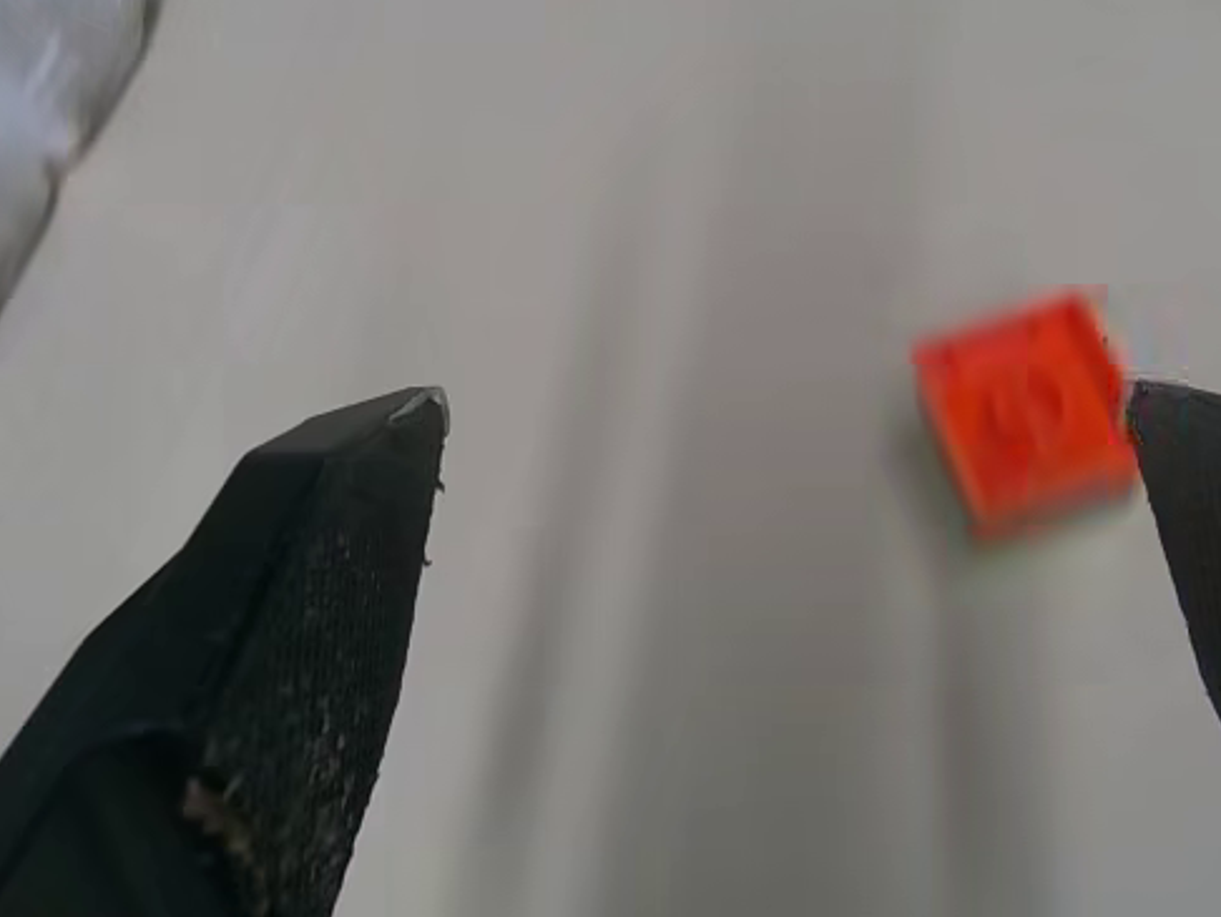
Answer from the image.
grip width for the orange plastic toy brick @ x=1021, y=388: 3.2 cm
